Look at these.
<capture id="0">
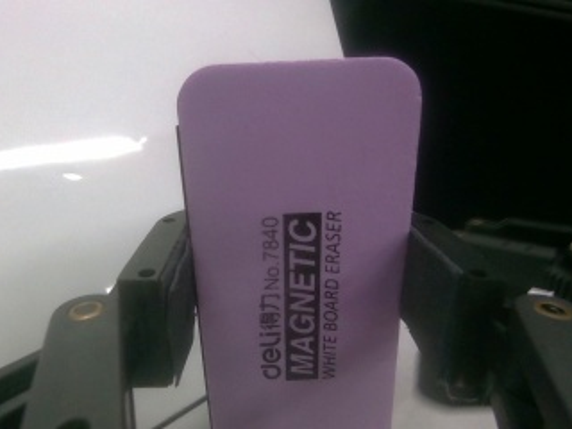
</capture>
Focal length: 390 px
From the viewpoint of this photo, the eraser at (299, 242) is 0.083 m away.
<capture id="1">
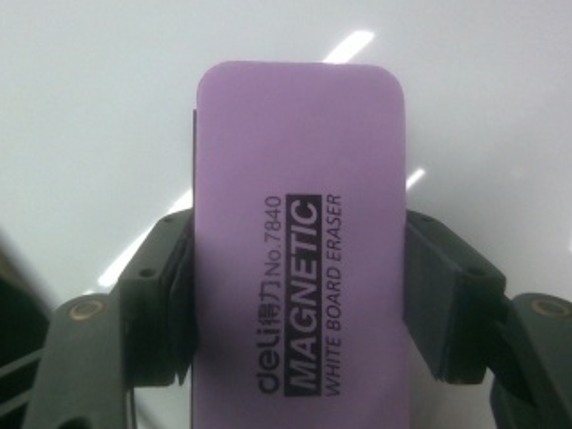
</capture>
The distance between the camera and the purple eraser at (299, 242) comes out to 0.085 m.
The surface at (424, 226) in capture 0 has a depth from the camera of 0.086 m.
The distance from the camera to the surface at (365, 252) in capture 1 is 0.086 m.
